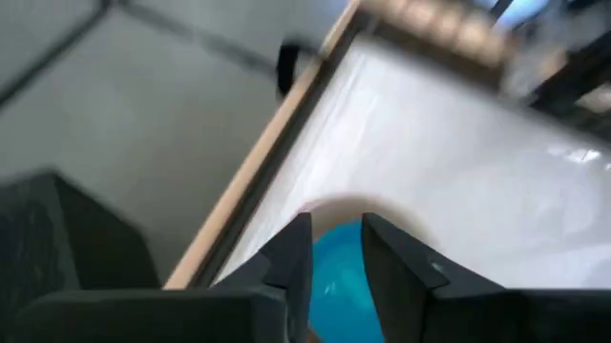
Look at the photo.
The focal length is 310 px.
Relative to the camera, the spot at pixel column 567, row 48 is deeper than the blue bowl at column 336, row 276 by 7 in.
The nearer to the camera, of the spot at pixel column 537, row 35 and the spot at pixel column 85, row 123, is the spot at pixel column 537, row 35.
Weighing the spot at pixel column 390, row 259 against the spot at pixel column 216, row 91 for camera distance, the nearer is the spot at pixel column 390, row 259.
Depth comparison of the spot at pixel column 52, row 224 and the spot at pixel column 568, row 109: the farther is the spot at pixel column 52, row 224.
The estimated distance from the blue bowl at column 336, row 276 to the spot at pixel column 390, row 259 is 9 in.
Going straight from the spot at pixel column 568, row 109 to the spot at pixel column 216, row 91 covers 49 in.
